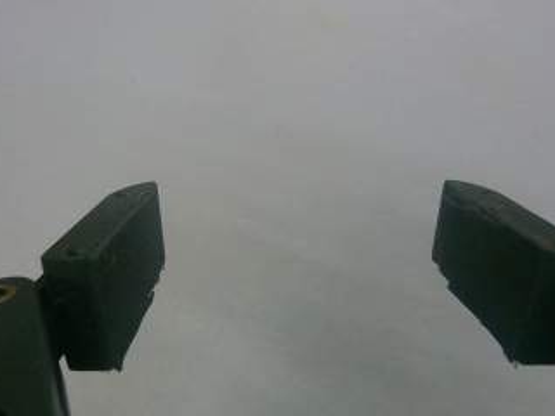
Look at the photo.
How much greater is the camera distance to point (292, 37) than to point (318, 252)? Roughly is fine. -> About 3 inches.
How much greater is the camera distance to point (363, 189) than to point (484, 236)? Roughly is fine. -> About 4 inches.
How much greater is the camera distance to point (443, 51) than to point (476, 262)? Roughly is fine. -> About 6 inches.
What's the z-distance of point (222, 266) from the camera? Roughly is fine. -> The depth is 6 inches.
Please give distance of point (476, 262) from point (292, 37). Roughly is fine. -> Somewhere around 8 inches.
